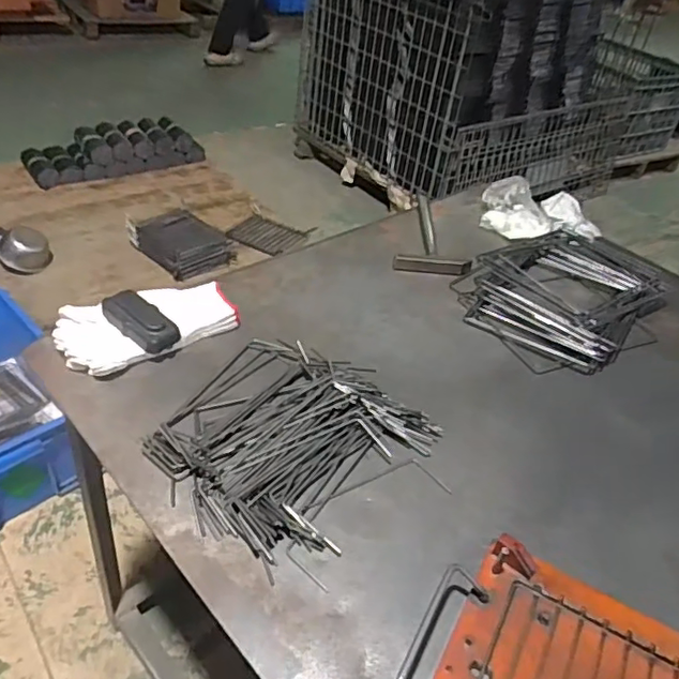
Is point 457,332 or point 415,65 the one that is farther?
point 415,65

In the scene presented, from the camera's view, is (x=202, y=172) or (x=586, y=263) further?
(x=202, y=172)

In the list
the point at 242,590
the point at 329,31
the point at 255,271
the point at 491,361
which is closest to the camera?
the point at 242,590

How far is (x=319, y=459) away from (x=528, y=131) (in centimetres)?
235.3

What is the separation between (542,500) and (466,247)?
0.560m

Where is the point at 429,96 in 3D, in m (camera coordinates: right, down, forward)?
(0.335, -0.897, 2.304)

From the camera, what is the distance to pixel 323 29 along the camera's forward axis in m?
2.600

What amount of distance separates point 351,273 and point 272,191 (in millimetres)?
1751

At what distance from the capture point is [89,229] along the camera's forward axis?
2053 mm

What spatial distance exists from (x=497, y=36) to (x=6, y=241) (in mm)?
1812

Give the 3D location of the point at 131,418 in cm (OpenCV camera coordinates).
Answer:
(-22.9, 8.7, 68.3)

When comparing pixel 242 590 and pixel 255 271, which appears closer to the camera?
pixel 242 590

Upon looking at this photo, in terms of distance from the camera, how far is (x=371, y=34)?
2.403 m

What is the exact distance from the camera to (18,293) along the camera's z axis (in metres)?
1.757

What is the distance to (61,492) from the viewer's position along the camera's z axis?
138.6 centimetres

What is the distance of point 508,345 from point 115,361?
0.506 metres

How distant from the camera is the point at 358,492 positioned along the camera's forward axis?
641 millimetres

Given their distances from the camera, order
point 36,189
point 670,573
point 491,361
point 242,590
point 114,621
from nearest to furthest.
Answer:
point 242,590 → point 670,573 → point 491,361 → point 114,621 → point 36,189

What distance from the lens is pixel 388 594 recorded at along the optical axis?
560 millimetres

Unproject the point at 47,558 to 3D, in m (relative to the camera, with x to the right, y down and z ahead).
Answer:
(-0.609, 0.457, 1.292)

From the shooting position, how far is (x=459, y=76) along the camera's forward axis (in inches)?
85.06

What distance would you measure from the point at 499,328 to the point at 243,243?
50.78 inches

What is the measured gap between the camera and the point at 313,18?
2.632 metres
